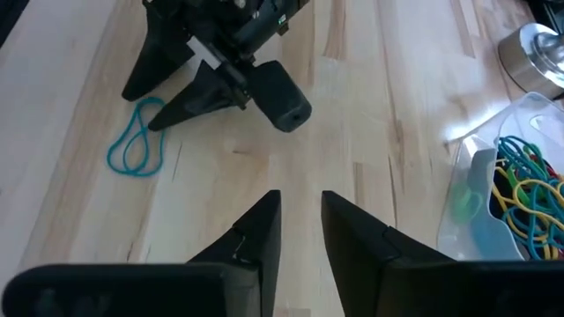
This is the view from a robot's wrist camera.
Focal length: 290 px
Which is closest to the camera between the spot at pixel [270, 68] and the spot at pixel [504, 194]? The spot at pixel [270, 68]
What's the 3D distance the spot at pixel [191, 33] to the spot at pixel [136, 66]? ~5.3 cm
Would you say the spot at pixel [226, 48] lies more than 40 cm from where the camera is? No
What distance separates the spot at pixel [226, 48] from the spot at pixel [270, 68]? ~4.4 cm
